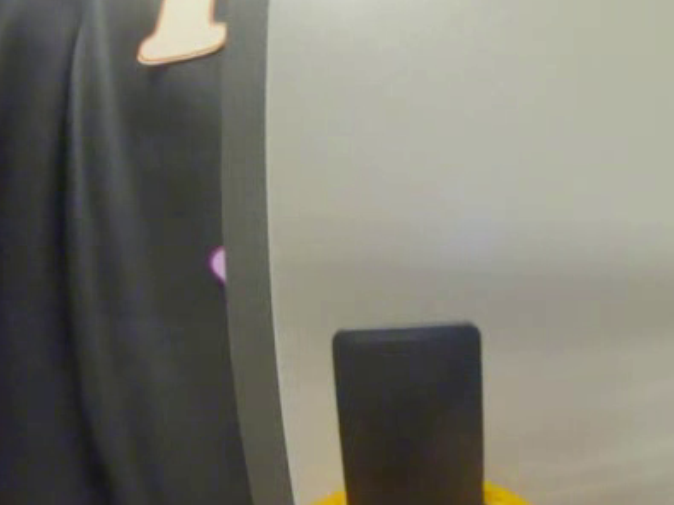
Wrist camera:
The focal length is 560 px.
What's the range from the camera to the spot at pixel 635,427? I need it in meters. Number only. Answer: 0.133
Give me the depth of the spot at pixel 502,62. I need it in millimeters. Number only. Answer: 142
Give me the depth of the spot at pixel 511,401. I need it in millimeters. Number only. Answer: 140
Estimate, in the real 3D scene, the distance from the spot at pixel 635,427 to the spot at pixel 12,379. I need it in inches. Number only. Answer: 33.8
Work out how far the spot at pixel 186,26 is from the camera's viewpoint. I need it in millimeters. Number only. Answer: 877
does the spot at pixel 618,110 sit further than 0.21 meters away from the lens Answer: No.
